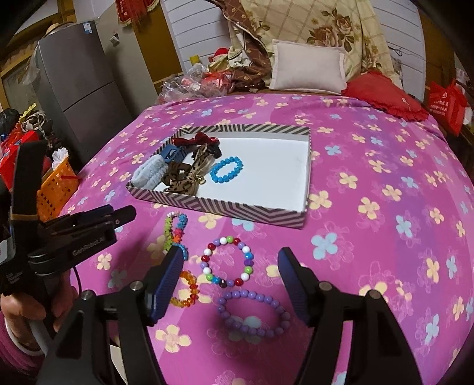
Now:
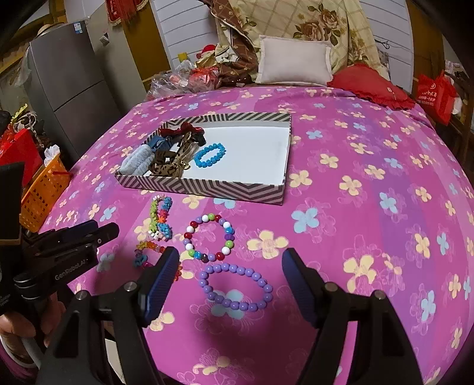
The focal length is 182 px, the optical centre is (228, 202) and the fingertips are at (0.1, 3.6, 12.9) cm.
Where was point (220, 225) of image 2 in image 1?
[239, 249]
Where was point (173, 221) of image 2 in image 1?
[189, 242]
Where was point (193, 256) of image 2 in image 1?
[211, 281]
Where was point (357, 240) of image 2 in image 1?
[373, 267]
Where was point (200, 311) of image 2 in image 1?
[217, 335]
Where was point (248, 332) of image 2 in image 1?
[264, 356]
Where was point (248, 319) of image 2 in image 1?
[265, 344]
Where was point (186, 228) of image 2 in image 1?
[204, 251]
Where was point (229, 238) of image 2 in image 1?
[249, 264]
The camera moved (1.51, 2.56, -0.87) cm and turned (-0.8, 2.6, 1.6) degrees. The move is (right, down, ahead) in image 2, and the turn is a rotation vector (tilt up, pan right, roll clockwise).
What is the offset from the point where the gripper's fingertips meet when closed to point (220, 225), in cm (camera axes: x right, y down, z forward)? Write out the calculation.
Match in image 1: (239, 249)
Lens distortion: small
Corrected for the turn = (239, 249) rotated by (0.8, -2.6, -1.6) degrees = (232, 246)
Disparity in y = 246 - 225 = 21 px
Pixels from centre = 246 - 202 = 44 px
Depth = (focal length * move down - pixels from centre * move ahead) / disparity = (182 * 2.56 - 44 * (-0.87)) / 21 = (465.92 - (-38.28)) / 21 = 504.2 / 21 = 24.0 cm
Right of the camera = (x - centre x) * depth / focal length = (220 - 228) * 24.0 / 182 = -1.1 cm
Down from the camera = (y - centre y) * depth / focal length = (225 - 202) * 24.0 / 182 = 3.0 cm
From the fingertips = (right, down, depth) - fingertips = (-1.1, 3.0, 24.0) - (0.1, 3.6, 12.9) = (-1.2, -0.6, 11.1) cm
Is that point where the fingertips would close? no
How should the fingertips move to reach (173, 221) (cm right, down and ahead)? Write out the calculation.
Match in image 1: (189, 242)
Lens distortion: small
Corrected for the turn = (189, 242) rotated by (0.8, -2.6, -1.6) degrees = (182, 241)
Disparity in y = 241 - 221 = 20 px
Pixels from centre = 241 - 202 = 39 px
Depth = (focal length * move down - pixels from centre * move ahead) / disparity = (182 * 2.56 - 39 * (-0.87)) / 20 = (465.92 - (-33.93)) / 20 = 499.85 / 20 = 25.0 cm
Right of the camera ≈ -7.9 cm
Down from the camera ≈ 2.7 cm
From the fingertips = (right, down, depth) - fingertips = (-7.9, 2.7, 25.0) - (0.1, 3.6, 12.9) = (-8.0, -0.9, 12.1) cm
Is that point where the fingertips would close? no
